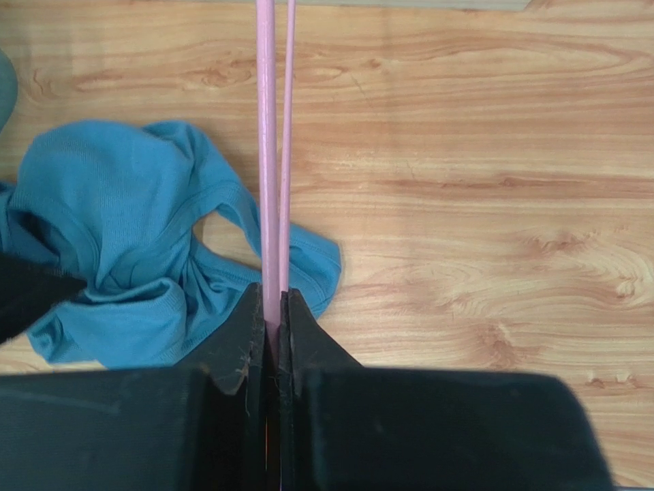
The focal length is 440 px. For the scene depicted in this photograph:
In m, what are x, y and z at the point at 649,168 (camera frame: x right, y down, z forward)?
(0.277, -0.066, 0.411)

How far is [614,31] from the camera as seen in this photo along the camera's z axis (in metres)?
0.417

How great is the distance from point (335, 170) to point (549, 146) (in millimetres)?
189

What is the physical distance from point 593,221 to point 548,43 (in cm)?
16.4

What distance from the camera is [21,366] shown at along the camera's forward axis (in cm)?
38.1

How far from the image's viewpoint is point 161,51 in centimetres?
40.2

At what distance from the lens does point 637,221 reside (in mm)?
408

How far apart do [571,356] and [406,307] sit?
14.5 centimetres

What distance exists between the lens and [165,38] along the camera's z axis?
40.3 cm

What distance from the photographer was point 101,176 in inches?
13.33

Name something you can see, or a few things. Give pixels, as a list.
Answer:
- hanger [268, 155]

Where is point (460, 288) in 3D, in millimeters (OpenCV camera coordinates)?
(115, 38, 399)

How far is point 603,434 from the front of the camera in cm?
39.6

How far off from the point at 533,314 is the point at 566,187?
0.114 metres

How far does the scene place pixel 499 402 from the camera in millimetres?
34
